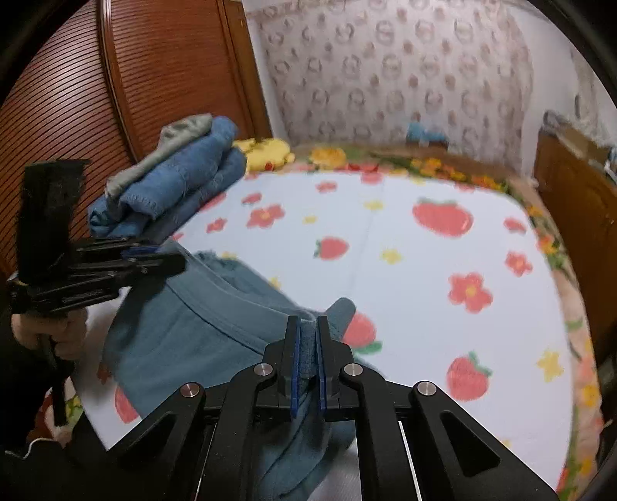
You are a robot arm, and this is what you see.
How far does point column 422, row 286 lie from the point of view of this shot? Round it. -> 7 inches, roughly.
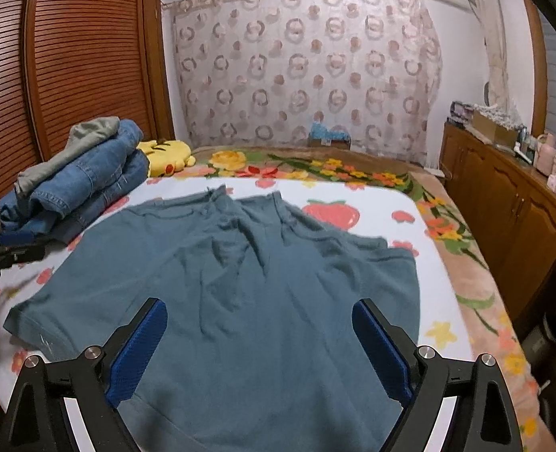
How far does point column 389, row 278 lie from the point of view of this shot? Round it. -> 10 inches, roughly.
